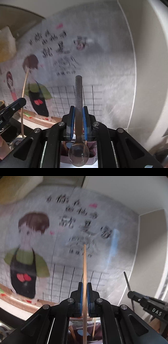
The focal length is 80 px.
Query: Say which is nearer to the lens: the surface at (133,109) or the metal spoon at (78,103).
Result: Looking at the surface at (133,109) and the metal spoon at (78,103), the camera sits closer to the metal spoon at (78,103).
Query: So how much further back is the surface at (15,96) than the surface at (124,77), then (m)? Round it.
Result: Relative to the surface at (124,77), the surface at (15,96) is further back by 0.24 meters.
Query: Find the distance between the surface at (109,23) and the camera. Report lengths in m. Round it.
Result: The range from the camera to the surface at (109,23) is 0.23 meters.
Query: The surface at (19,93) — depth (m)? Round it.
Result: From where the picture was taken, the surface at (19,93) is about 0.49 meters away.
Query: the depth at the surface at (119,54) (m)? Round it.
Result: From the viewpoint of this photo, the surface at (119,54) is 0.26 meters away.
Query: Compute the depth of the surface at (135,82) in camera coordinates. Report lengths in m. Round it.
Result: The surface at (135,82) has a depth from the camera of 0.27 meters.
